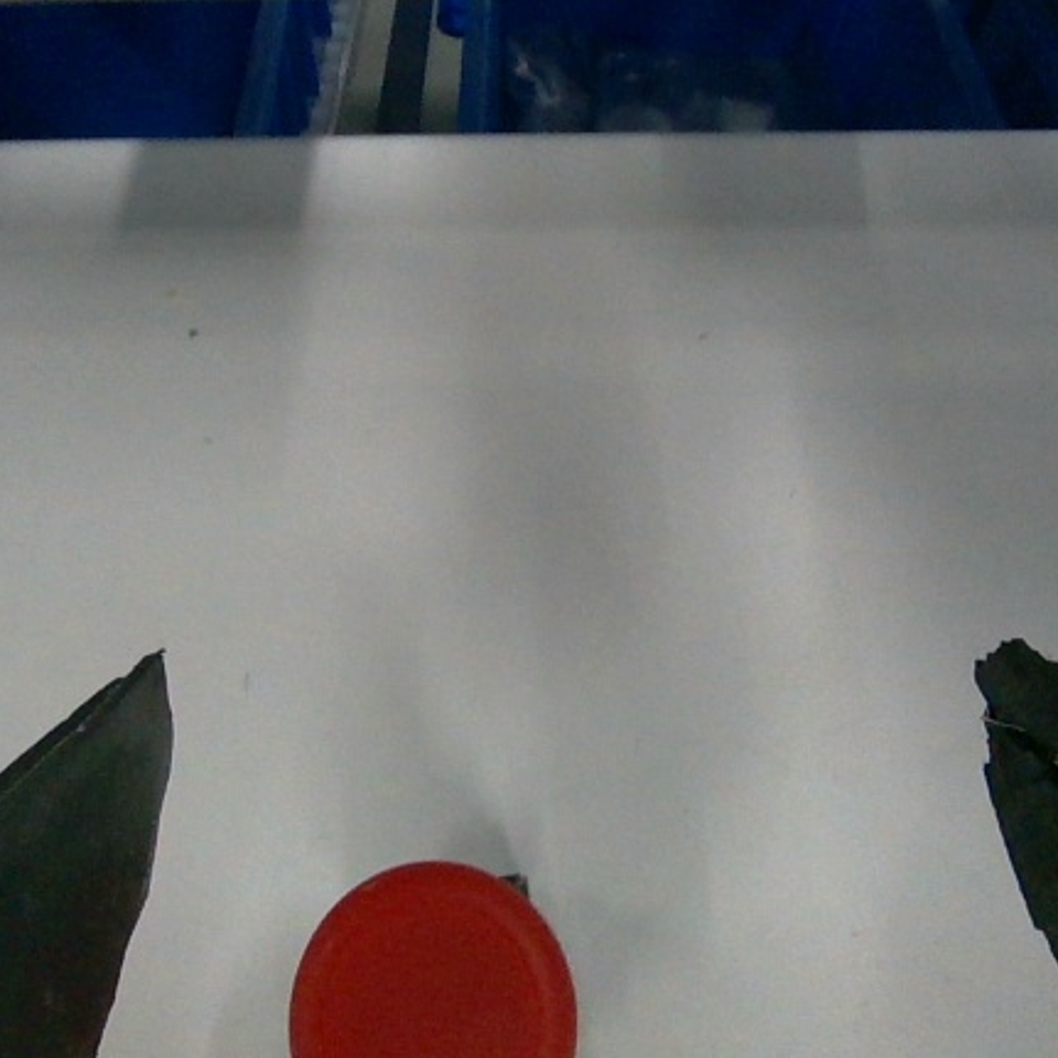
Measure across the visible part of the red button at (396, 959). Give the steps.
Actual span ≈ 3.4 cm
Edges: (300, 959), (565, 959)
Apparent span = 565 − 300 = 265 px
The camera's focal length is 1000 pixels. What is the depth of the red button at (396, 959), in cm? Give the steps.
Distance = focal length × actual span ÷ apparent span = 1000 × 3.4 ÷ 265 = 12.8 cm
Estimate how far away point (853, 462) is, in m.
0.241
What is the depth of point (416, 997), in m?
0.123
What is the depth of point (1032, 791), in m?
0.091
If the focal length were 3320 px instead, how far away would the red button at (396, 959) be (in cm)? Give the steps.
Distance = focal length × actual span ÷ apparent span = 3320 × 3.4 ÷ 265 = 42.6 cm
